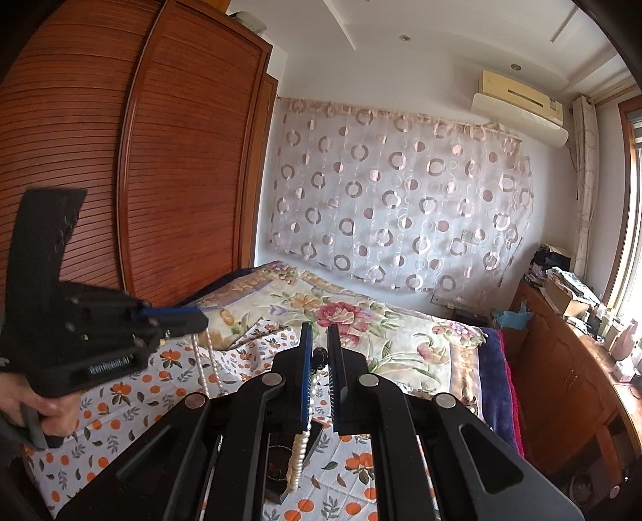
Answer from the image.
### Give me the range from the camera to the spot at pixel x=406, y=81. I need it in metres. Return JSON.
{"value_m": 1.53}

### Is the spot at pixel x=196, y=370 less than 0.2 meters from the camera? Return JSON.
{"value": false}

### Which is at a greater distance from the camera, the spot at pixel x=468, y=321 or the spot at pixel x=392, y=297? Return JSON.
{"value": "spot at pixel x=392, y=297"}

